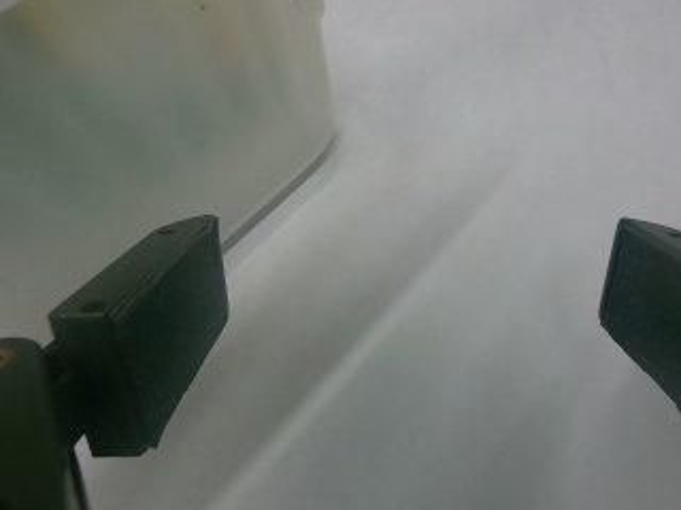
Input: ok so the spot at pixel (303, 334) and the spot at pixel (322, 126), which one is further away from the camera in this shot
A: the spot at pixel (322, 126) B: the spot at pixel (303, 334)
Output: A
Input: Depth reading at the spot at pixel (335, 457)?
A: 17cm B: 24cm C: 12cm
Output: C
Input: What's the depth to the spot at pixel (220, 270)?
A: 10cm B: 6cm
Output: A
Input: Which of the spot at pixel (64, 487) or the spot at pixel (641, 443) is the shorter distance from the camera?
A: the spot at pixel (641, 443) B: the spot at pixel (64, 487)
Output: B
